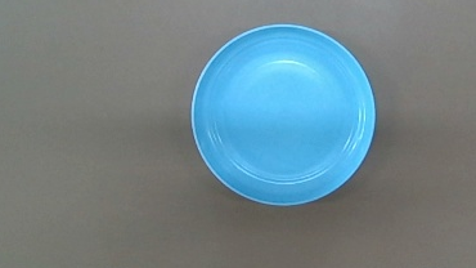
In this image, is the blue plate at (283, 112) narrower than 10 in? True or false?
True.
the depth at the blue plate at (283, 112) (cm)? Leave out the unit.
55
